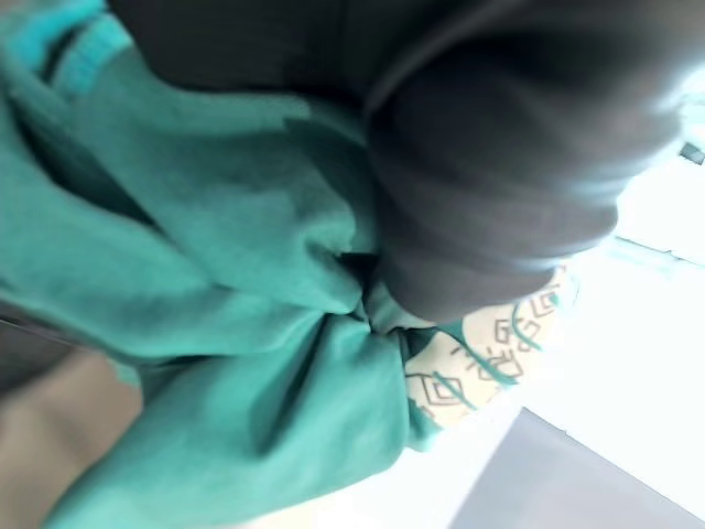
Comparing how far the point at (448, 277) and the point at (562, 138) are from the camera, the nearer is the point at (562, 138).
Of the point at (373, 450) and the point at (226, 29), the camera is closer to the point at (226, 29).
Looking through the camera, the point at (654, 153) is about 6.7 centimetres away.
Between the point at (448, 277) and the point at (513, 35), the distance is 5.4 centimetres.
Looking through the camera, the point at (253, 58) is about 7.4 centimetres away.
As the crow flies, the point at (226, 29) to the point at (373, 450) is 12.9 centimetres.
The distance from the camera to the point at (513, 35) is 5.4 centimetres.
